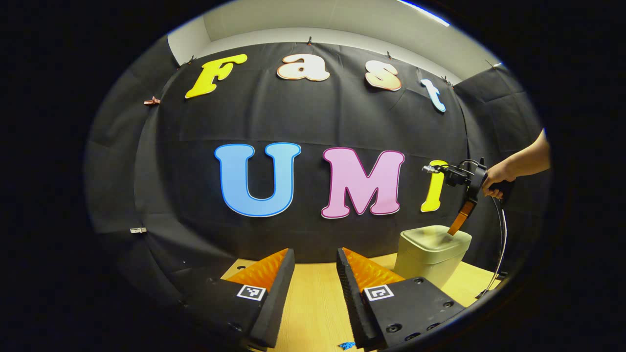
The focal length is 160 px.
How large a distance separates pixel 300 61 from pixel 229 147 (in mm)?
533

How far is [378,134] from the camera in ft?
1.87

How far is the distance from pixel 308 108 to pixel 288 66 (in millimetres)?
280

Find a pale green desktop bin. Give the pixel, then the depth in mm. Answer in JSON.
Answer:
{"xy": [430, 259], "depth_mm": 259}

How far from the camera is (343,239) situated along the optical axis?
60.5 cm

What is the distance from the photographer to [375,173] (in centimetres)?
57.4

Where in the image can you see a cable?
[503, 244]

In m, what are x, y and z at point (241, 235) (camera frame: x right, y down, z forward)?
(-0.291, 0.254, 0.546)

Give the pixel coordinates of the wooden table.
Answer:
[313, 303]

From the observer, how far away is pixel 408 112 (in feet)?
1.92

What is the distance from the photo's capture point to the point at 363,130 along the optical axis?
0.56 meters

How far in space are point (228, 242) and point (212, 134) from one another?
50.6 cm

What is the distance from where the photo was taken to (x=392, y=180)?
590 mm

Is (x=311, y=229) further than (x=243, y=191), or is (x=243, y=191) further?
(x=311, y=229)

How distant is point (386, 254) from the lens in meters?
0.66

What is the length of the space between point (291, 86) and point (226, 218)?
0.64 meters

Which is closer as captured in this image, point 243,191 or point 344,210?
point 243,191

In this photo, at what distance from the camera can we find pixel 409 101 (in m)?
0.58

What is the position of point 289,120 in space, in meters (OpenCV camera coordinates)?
(-0.088, -0.243, 0.523)
